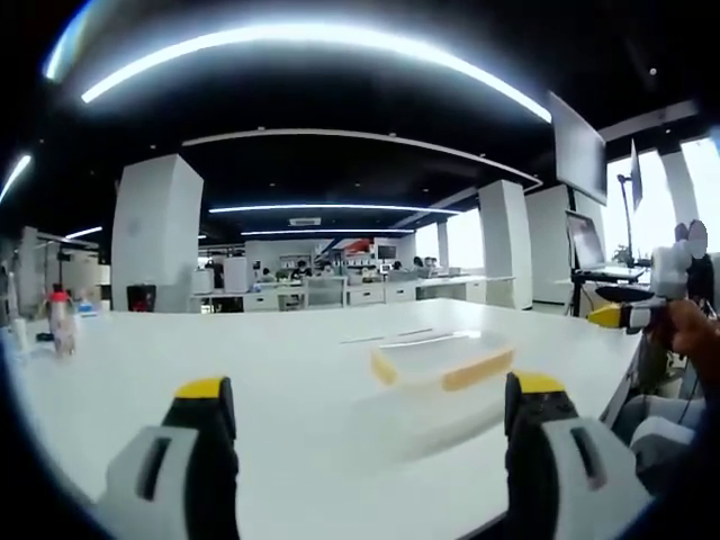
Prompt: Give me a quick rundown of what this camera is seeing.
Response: It's a fisheye view over a white table in a bright open-plan office or lab, with two yellow-tipped gripper jaws at the bottom edge. A clear, blurry container with orange-tinted edges sits on the table, and a bottle with a red cap stands off to the left. Behind are white pillars, more desks and a black ceiling with long strip lights, and a hand shows at the right by another yellow-tipped device.

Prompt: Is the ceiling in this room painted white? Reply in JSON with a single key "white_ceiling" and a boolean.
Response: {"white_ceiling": false}

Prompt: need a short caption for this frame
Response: Gripper view over a white office table

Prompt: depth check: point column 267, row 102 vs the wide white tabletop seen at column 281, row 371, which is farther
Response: point column 267, row 102

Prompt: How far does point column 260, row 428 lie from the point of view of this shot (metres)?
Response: 0.23 m

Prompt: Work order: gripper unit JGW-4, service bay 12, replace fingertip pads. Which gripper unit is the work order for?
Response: The work order is for gripper unit JGW-4.

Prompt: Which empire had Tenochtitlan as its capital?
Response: The Aztec Empire

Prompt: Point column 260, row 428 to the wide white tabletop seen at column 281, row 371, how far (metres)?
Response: 0.20 m

